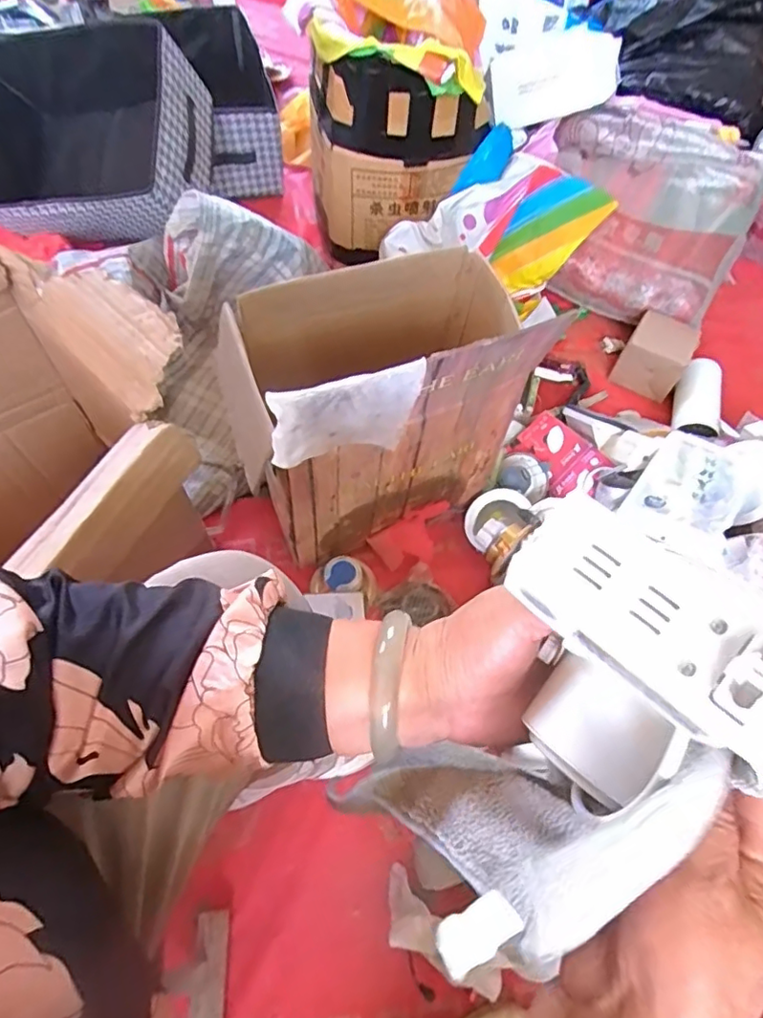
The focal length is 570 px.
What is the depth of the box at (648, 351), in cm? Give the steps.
Edge pixels: (674, 319), (637, 394)
Physical size ≈ 16.0 cm
Size in pixels = √((674 - 637)² + (394 - 319)²) = 84 px
Distance = focal length · physical size / size in pixels = 570 · 16.0 / 84 = 108.6 cm
